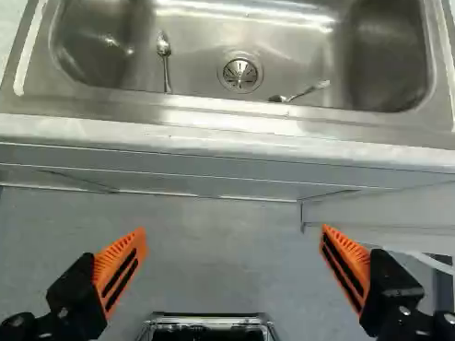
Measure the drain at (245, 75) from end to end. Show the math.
True span ≈ 10.2 cm
Edge pixels: (223, 65), (260, 83)
Span in the image = √((260 − 223)² + (83 − 65)²) = 41 px
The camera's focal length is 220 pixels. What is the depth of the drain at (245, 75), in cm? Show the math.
Depth = focal length × true span ÷ span in the image = 220 × 10.2 ÷ 41 = 54.7 cm
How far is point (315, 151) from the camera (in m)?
0.28
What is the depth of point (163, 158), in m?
0.31
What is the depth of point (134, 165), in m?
0.36
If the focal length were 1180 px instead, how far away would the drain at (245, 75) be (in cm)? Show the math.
Depth = focal length × true span ÷ span in the image = 1180 × 10.2 ÷ 41 = 293.6 cm
